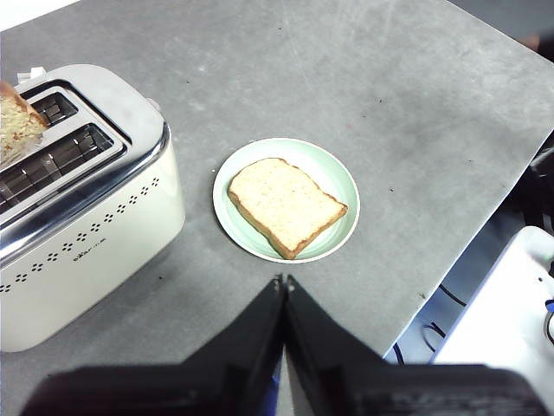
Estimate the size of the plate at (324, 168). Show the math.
Real size ≈ 19.5 cm
Opposite edges: (213, 200), (359, 200)
Size in pixels = 359 − 213 = 146 px
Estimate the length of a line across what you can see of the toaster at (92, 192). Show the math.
Real size ≈ 25.0 cm
Opposite edges: (92, 65), (92, 305)
Size in pixels = 305 − 65 = 240 px
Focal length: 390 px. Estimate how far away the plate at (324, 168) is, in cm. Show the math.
Distance from the camera = focal length × real size ÷ size in pixels = 390 × 19.5 ÷ 146 = 52.1 cm
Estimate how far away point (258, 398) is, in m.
0.084
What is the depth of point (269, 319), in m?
0.098
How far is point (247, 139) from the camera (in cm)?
60.2
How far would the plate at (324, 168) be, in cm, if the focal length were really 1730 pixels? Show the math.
Distance from the camera = focal length × real size ÷ size in pixels = 1730 × 19.5 ÷ 146 = 231.1 cm
